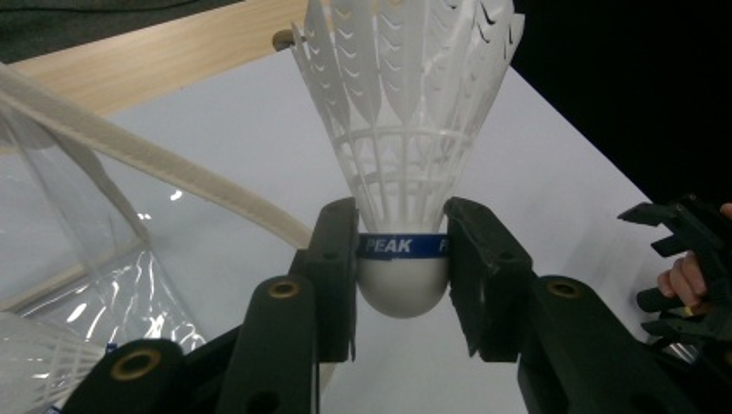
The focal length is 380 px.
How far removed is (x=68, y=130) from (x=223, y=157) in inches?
9.04

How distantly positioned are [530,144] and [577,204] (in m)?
0.093

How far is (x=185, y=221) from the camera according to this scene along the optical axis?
1.014ft

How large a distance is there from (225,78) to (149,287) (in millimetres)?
218

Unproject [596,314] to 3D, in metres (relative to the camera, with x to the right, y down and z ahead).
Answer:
(0.040, 0.019, 0.064)

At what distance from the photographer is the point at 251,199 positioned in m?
0.151

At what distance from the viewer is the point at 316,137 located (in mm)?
385

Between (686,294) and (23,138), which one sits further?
(686,294)

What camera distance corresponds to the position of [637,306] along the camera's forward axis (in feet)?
1.364

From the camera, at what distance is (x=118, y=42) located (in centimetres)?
38.5

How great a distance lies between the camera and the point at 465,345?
33.6 cm

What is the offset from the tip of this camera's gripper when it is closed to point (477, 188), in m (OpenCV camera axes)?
(0.114, -0.028, 0.305)

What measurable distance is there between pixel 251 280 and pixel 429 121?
255mm

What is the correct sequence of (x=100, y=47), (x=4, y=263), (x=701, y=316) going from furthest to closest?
(x=100, y=47), (x=701, y=316), (x=4, y=263)

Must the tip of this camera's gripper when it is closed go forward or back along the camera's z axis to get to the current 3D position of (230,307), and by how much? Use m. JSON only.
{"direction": "forward", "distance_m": 0.178}

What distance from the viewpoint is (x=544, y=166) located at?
0.466m

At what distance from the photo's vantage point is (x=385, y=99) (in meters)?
0.089

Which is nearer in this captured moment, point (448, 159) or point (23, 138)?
point (448, 159)

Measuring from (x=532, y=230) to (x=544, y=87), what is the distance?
45.5cm

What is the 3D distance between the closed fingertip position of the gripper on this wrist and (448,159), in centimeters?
3.0

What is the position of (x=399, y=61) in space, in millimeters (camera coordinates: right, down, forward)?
(8, -33, 85)

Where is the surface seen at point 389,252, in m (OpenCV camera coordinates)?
(0.006, 0.011, 0.092)

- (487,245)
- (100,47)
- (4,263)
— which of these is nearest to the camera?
(487,245)

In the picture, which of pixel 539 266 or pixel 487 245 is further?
pixel 539 266

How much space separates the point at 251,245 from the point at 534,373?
278mm

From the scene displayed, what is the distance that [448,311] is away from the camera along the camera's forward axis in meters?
0.345

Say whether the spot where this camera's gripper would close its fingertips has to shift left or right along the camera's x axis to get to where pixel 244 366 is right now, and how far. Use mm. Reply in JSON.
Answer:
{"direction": "left", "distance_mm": 27}
